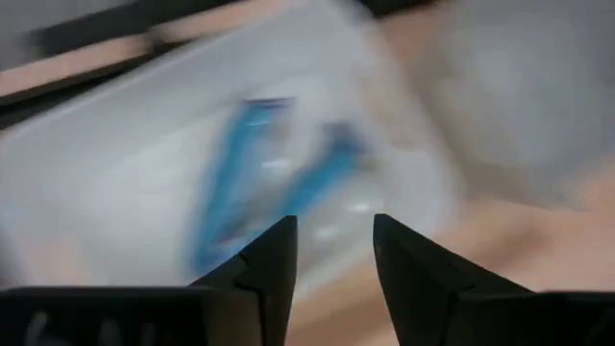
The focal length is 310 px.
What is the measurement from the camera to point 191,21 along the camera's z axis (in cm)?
22.7

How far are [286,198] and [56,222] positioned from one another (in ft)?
0.504

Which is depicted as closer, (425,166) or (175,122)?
(175,122)

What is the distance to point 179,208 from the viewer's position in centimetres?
21.4

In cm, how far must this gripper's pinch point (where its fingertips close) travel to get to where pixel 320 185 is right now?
12.4

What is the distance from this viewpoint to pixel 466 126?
25.6 centimetres

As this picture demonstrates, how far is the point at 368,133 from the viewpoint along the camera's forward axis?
24.3 cm

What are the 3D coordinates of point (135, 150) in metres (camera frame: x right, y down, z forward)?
(-0.119, -0.018, 0.212)

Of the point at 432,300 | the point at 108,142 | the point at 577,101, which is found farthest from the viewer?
the point at 577,101

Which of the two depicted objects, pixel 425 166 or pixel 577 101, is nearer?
pixel 425 166

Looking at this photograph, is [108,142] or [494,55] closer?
[108,142]

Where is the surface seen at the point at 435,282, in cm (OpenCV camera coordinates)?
(2.6, 2.2, 6.5)

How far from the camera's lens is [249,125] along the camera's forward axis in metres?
0.228

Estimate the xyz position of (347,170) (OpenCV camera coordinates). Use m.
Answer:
(0.028, -0.004, 0.236)

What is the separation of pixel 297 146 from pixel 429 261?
17.1cm

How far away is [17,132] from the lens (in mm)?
205

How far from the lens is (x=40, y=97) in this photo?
0.208m

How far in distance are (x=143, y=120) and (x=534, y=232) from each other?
0.321 meters

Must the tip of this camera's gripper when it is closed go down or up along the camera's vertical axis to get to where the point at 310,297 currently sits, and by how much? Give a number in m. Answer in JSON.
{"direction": "down", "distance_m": 0.070}

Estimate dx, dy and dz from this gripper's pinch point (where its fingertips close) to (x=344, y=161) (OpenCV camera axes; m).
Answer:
(0.016, -0.030, 0.127)

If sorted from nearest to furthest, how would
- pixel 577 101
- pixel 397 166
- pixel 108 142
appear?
1. pixel 108 142
2. pixel 397 166
3. pixel 577 101

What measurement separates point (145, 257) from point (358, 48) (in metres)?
0.220

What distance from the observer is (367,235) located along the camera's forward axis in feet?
0.779

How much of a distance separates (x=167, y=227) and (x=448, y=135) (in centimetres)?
22.4

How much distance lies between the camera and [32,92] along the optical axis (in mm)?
207

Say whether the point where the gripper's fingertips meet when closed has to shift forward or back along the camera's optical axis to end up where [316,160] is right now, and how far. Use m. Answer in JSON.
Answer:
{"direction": "forward", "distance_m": 0.124}
